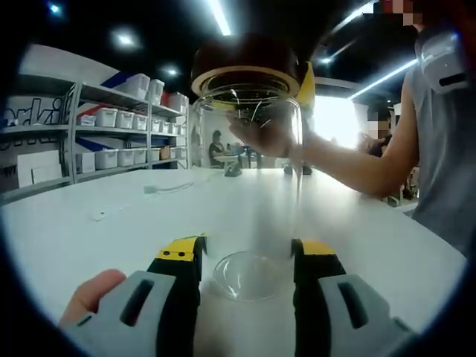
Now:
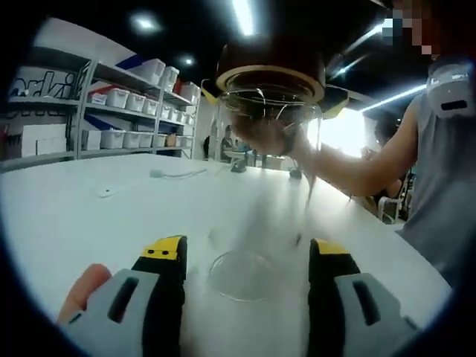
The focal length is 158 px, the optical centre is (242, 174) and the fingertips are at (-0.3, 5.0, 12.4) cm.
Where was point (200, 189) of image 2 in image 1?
[195, 200]
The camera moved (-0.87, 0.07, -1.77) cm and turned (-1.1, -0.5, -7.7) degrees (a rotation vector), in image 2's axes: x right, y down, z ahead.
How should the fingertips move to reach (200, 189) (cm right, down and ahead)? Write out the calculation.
Match in image 1: (195, 200)
Lens distortion: small
With the camera's turn undone = (195, 200) rotated by (1.1, 0.5, 7.7) degrees = (194, 190)
Disparity in x = 194 - 200 = -6 px, too small to triangulate
Depth by eye ≈ 37.4 cm
Right of the camera ≈ -10.4 cm
Down from the camera ≈ 3.5 cm
Offset = (right, down, depth) - fingertips = (-10.4, 3.5, 37.4) - (-0.3, 5.0, 12.4) = (-10.1, -1.5, 25.0) cm
Would the fingertips close on that exact spot? no
